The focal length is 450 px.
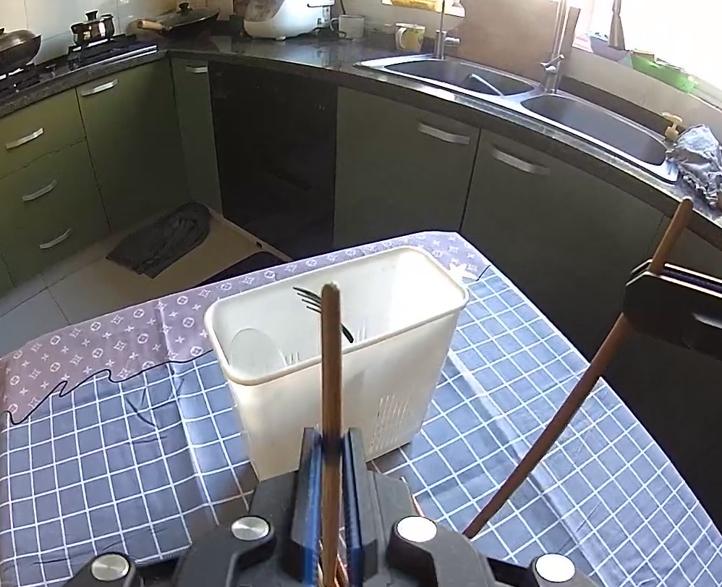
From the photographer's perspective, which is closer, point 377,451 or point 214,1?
point 377,451

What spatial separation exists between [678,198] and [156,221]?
1897 mm

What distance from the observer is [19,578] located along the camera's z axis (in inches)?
8.39

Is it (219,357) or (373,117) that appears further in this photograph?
(373,117)

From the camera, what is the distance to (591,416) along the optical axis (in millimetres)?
379

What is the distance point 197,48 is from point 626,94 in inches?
55.19

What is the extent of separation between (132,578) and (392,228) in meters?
1.134

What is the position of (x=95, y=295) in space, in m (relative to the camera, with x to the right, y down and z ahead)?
(-1.006, -0.010, 1.485)

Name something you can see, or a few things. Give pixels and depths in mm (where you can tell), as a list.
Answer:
- white plastic utensil caddy (406, 322)
- tabletop (102, 438): 325 mm

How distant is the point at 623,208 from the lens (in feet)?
2.321

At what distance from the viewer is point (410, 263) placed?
0.287 m

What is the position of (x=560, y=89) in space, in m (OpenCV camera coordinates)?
(0.588, -0.606, 1.118)

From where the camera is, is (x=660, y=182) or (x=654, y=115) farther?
(x=654, y=115)

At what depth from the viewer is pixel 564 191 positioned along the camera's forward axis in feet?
2.560

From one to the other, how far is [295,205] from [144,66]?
2.706 feet

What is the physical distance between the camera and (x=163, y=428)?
34.1 centimetres

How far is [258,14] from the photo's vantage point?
1.347m

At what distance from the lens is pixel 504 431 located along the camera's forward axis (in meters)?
0.361
